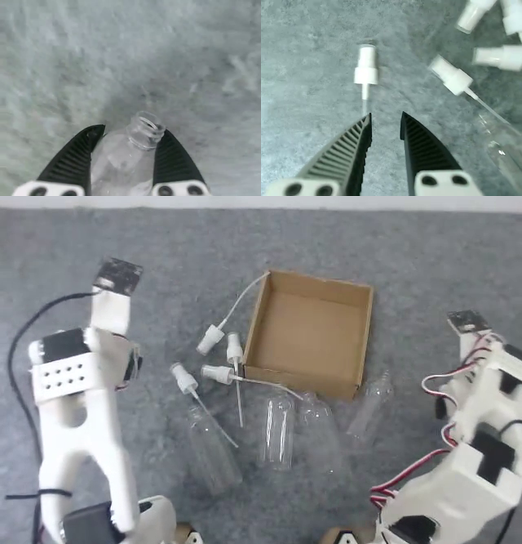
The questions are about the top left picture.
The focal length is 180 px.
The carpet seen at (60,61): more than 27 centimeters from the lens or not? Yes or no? no
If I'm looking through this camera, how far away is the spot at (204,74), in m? 0.114 meters
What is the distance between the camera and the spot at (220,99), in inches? 4.8 inches
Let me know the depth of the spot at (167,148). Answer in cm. 10.5 centimeters
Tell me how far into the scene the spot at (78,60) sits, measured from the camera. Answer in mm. 110 millimeters
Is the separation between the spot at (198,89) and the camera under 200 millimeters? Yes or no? yes
